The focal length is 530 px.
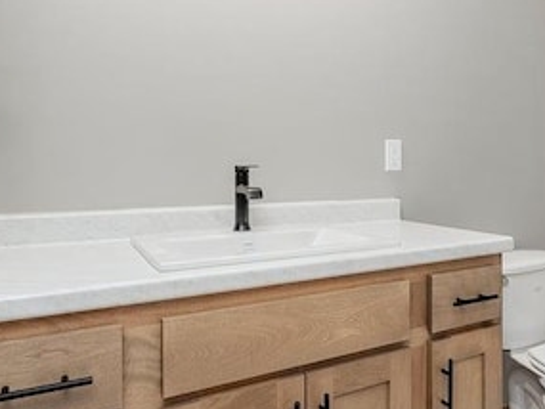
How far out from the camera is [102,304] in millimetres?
986

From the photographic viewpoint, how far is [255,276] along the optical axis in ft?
3.54

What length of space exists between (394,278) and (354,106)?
75 cm

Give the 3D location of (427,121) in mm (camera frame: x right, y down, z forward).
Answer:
(596, -319, 1915)

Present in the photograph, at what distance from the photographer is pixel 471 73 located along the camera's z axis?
198cm

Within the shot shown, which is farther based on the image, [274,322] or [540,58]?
[540,58]

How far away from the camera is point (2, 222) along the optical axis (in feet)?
4.70

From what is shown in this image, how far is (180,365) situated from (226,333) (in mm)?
97

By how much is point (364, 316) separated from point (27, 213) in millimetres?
878

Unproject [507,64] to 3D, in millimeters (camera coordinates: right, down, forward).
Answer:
(999, -598, 2051)

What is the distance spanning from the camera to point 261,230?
1.64 metres

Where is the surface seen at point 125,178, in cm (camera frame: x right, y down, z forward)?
(-38, -8, 154)

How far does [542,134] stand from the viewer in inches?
85.2

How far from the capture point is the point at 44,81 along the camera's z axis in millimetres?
1456

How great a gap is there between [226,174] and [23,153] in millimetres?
511

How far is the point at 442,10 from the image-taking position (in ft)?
6.24

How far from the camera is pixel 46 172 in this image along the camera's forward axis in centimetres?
148

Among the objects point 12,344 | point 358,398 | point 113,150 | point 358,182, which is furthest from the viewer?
point 358,182

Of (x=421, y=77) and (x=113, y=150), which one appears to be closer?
(x=113, y=150)

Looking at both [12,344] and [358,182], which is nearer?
[12,344]

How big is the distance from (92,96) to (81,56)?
107mm

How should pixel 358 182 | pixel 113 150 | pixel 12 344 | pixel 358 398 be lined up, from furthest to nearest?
pixel 358 182 → pixel 113 150 → pixel 358 398 → pixel 12 344

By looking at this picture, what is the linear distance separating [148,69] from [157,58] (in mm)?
43
